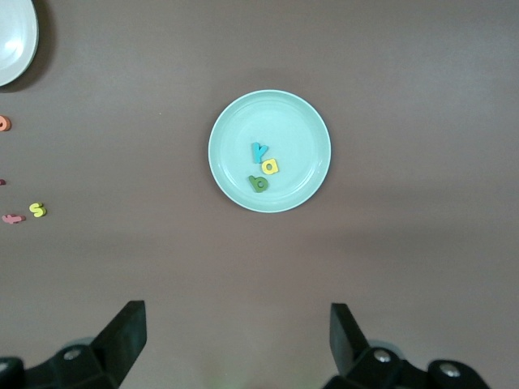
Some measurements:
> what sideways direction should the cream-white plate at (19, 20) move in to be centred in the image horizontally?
right
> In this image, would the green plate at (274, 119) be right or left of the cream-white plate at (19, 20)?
right
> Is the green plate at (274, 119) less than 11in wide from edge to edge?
yes
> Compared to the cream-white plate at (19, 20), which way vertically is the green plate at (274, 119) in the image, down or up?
down
